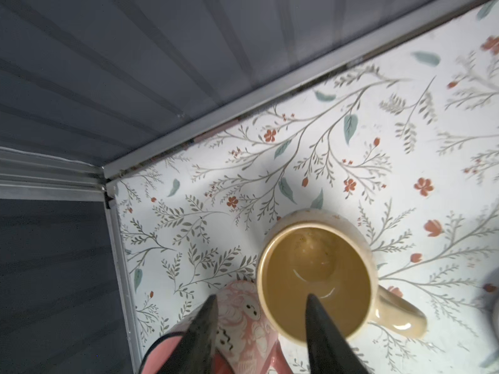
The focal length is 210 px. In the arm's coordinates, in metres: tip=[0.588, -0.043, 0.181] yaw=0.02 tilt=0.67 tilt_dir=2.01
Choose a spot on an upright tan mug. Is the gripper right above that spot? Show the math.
Upright tan mug: pixel (314, 278)
Where the gripper would land: (299, 254)
Error right in the picture ≈ 0.017 m
Error up in the picture ≈ -0.021 m
Picture right, in the arm's axes = (cos(yaw), sin(yaw)) = (cos(0.02), sin(0.02)) = (1.000, 0.020)
Picture up, in the arm's axes = (-sin(yaw), cos(yaw)) = (-0.020, 1.000)
Move = error right × picture right + error up × picture up = 0.017 × (1.000, 0.020) + (-0.021) × (-0.020, 1.000) = (0.017, -0.021) m
Goal = tip + move = (0.588, -0.043) + (0.017, -0.021) = (0.605, -0.064) m
Distance to move = √(0.017² + (-0.021)²) = 0.027 m
Lined up (within 0.02 m)? 0.027 ≥ 0.02, so no
